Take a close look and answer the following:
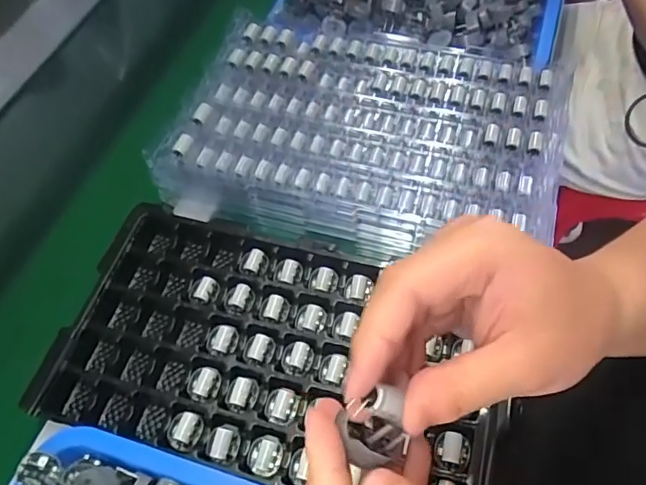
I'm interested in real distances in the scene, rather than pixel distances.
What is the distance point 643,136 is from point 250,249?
0.583 meters

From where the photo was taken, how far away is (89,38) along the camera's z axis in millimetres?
1665

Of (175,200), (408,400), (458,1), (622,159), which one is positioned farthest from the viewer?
(622,159)

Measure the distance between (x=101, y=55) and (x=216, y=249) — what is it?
1547 mm

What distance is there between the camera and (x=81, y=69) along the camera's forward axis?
1770 mm

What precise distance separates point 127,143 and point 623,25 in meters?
1.821

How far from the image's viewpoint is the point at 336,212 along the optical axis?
0.450 metres

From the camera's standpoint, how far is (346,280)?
1.473 ft

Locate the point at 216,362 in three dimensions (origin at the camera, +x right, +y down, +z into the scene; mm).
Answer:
(-85, 96, 408)

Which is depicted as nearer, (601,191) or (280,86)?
(280,86)

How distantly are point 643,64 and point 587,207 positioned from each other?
10.06 inches

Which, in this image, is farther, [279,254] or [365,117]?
[365,117]

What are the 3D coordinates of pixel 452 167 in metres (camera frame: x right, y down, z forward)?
(0.121, -0.069, 0.473)

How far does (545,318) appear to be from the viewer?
0.672 feet

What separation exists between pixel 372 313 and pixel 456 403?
2.01 inches

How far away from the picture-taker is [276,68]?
541mm

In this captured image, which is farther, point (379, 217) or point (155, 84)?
point (155, 84)

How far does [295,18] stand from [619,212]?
2.053 ft

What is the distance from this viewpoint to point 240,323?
424mm

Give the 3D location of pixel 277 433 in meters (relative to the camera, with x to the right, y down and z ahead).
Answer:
(-0.034, 0.143, 0.376)

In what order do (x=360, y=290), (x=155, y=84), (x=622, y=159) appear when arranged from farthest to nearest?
(x=155, y=84), (x=622, y=159), (x=360, y=290)

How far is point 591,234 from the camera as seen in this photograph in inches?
40.92

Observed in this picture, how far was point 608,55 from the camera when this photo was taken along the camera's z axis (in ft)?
2.523
